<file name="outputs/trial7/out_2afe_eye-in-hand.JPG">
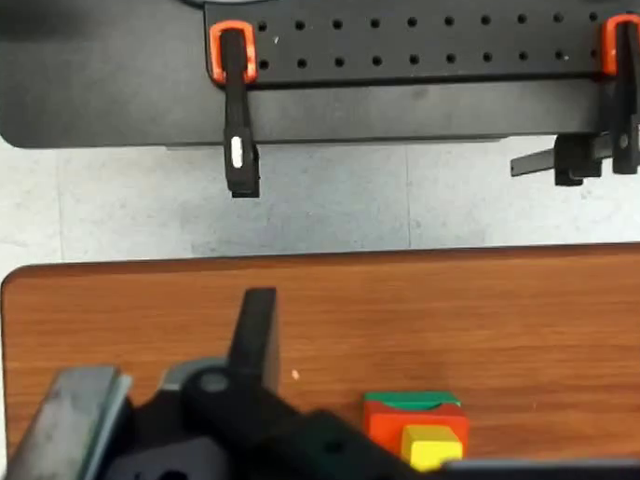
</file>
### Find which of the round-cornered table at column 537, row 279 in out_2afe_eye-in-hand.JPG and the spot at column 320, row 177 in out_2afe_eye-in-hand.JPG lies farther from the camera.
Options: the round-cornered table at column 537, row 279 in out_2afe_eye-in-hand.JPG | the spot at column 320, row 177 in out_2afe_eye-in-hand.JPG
the spot at column 320, row 177 in out_2afe_eye-in-hand.JPG

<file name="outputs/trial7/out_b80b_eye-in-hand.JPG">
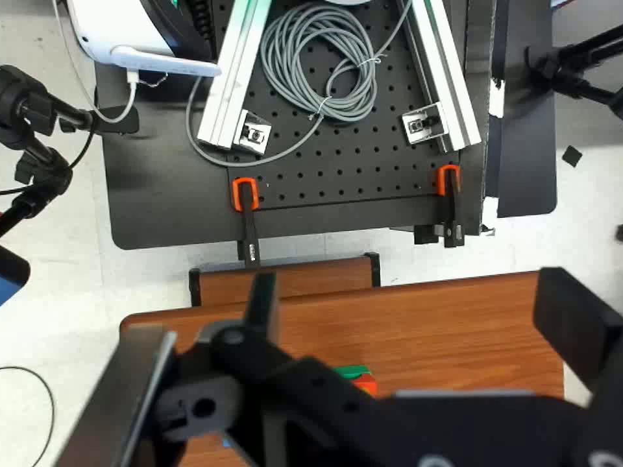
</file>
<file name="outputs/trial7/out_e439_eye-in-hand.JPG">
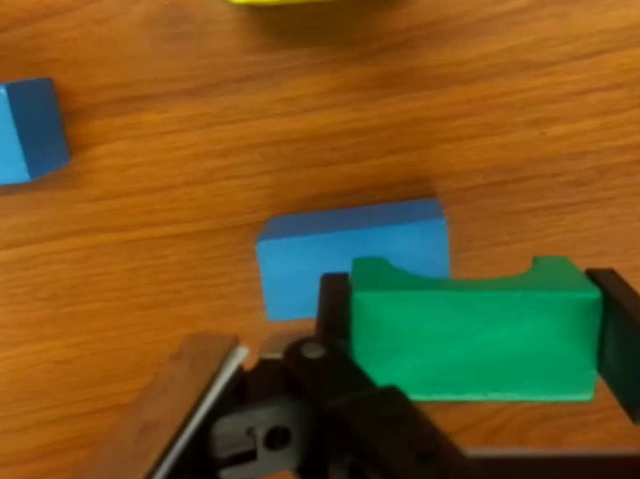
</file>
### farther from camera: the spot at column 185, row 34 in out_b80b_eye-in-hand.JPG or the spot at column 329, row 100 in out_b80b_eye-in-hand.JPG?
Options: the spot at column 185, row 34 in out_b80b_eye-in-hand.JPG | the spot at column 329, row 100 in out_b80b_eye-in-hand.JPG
the spot at column 329, row 100 in out_b80b_eye-in-hand.JPG

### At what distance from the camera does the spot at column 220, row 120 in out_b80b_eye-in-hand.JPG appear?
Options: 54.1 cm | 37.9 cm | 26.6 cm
54.1 cm

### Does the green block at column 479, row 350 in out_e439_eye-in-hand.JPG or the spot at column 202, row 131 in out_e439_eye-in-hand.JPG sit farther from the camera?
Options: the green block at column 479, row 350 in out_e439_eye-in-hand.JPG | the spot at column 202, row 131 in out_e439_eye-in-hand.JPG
the spot at column 202, row 131 in out_e439_eye-in-hand.JPG

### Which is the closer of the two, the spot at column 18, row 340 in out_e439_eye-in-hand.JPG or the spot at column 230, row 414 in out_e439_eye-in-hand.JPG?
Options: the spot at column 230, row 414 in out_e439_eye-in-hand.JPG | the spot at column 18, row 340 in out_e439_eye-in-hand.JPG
the spot at column 230, row 414 in out_e439_eye-in-hand.JPG

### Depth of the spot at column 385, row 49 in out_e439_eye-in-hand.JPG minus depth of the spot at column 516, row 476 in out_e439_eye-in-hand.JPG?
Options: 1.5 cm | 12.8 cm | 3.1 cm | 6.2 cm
12.8 cm

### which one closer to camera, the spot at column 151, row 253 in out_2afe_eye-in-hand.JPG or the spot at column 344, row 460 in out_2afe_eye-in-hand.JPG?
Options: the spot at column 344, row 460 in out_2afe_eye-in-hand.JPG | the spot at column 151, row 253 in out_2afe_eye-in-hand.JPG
the spot at column 344, row 460 in out_2afe_eye-in-hand.JPG

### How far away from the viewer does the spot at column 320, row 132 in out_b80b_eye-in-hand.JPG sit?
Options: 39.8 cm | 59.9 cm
59.9 cm

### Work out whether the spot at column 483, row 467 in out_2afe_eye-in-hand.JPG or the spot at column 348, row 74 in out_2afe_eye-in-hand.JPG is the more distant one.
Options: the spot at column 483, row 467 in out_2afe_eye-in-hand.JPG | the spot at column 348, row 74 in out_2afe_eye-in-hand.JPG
the spot at column 348, row 74 in out_2afe_eye-in-hand.JPG

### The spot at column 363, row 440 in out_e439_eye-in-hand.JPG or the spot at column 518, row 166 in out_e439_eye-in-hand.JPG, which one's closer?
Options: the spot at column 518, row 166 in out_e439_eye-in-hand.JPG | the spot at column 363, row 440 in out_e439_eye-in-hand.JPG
the spot at column 363, row 440 in out_e439_eye-in-hand.JPG

